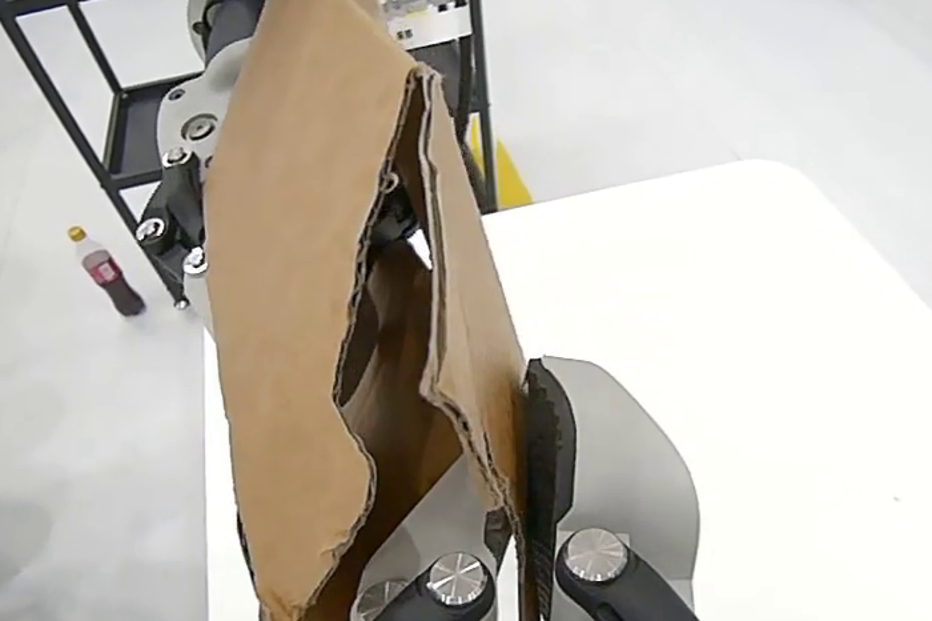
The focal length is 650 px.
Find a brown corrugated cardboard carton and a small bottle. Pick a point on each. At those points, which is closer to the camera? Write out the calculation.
Brown corrugated cardboard carton: at (396, 403), depth ≈ 11.9 cm
Small bottle: at (93, 256), depth ≈ 141.4 cm
Compare the depths: 11.9 < 141.4
Answer: brown corrugated cardboard carton
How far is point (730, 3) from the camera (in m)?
2.255
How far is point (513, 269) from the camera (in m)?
0.575
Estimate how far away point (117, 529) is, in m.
1.204
